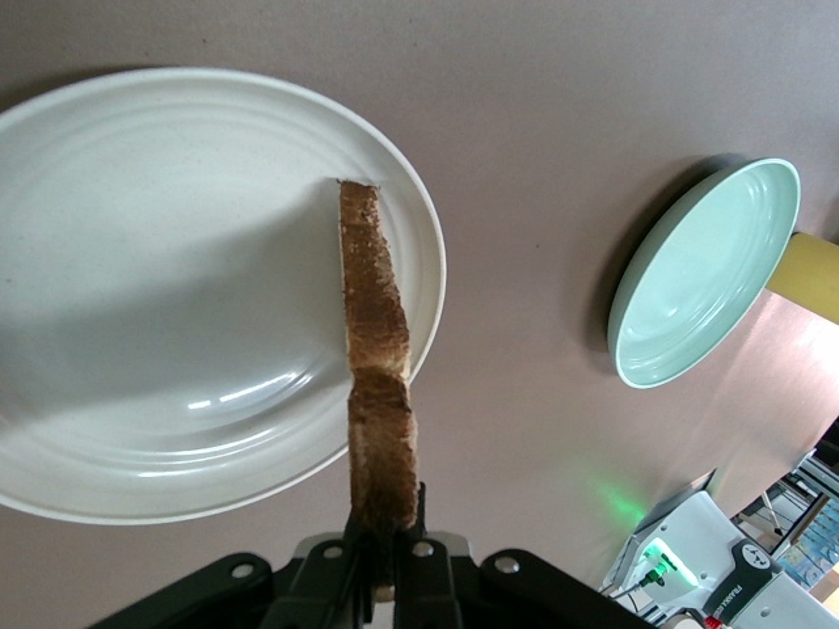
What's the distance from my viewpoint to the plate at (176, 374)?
Close to 21 cm.
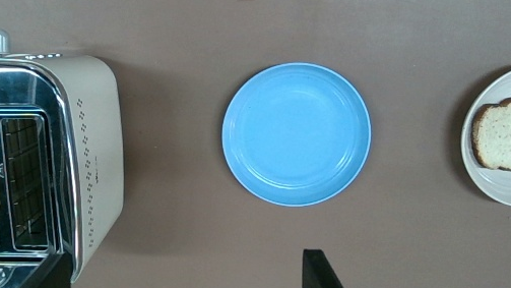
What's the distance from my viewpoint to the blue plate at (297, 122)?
Close to 54 cm.
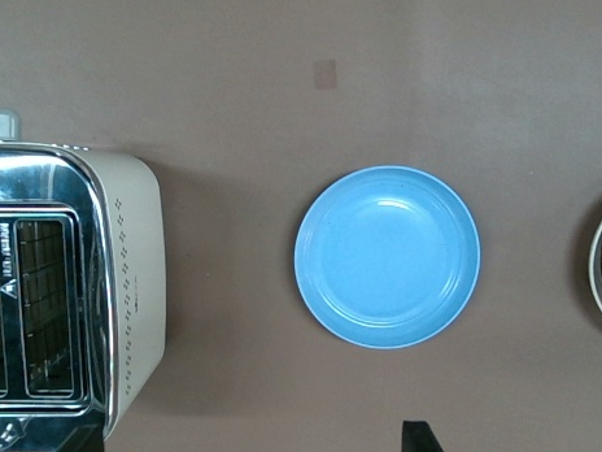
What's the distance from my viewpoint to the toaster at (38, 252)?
Close to 39 cm.
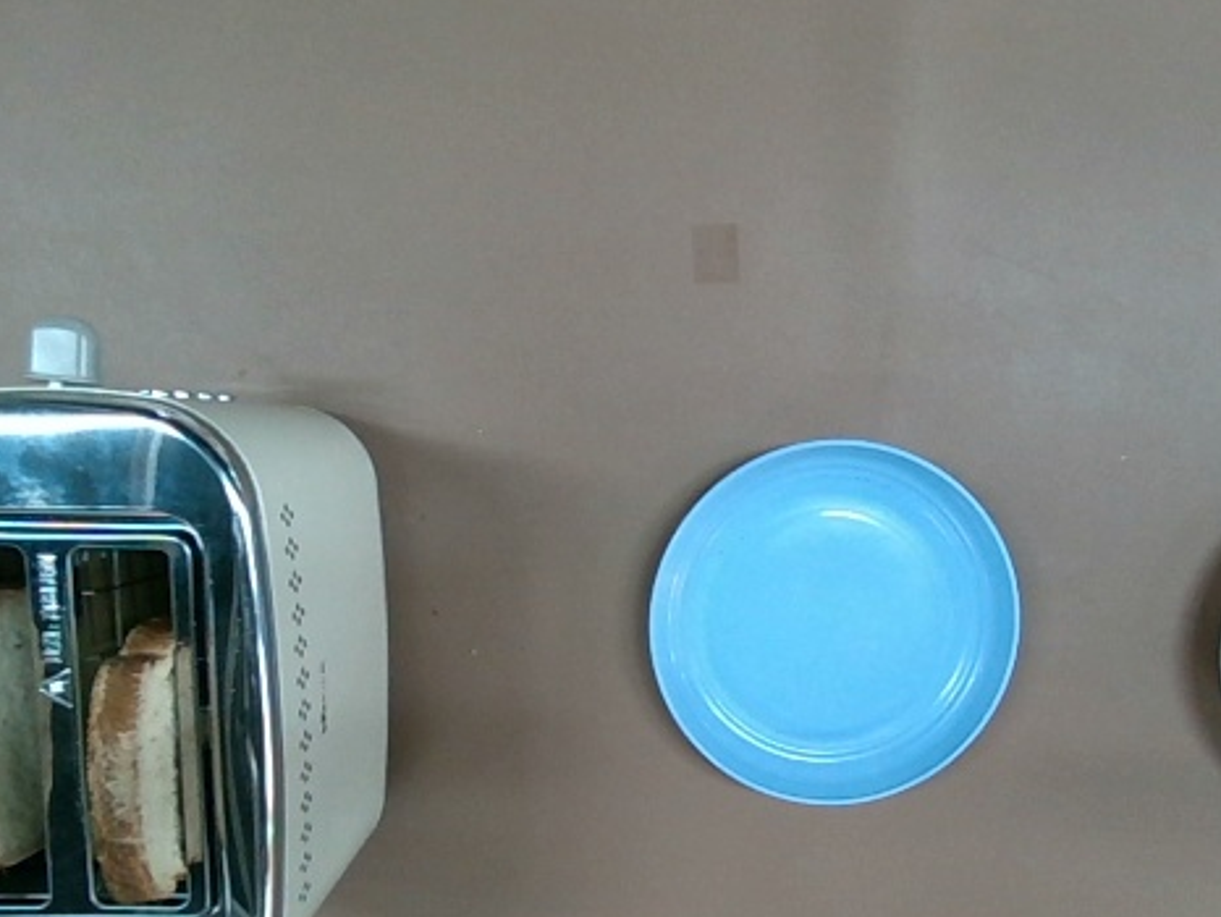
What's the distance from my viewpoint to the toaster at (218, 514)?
Close to 37 cm.
